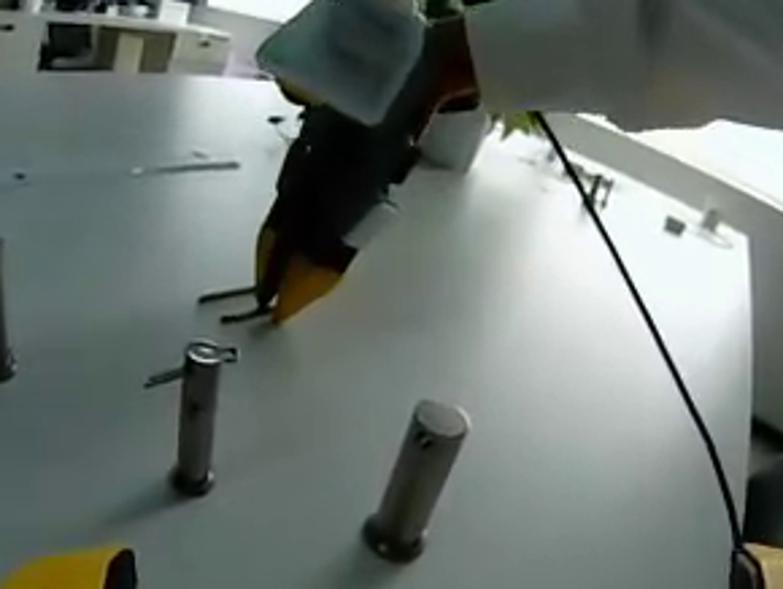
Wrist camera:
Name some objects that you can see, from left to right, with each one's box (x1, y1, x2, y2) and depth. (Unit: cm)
metal cylinder: [170, 340, 227, 497], 20.1 cm
metal cylinder: [362, 400, 470, 562], 18.4 cm

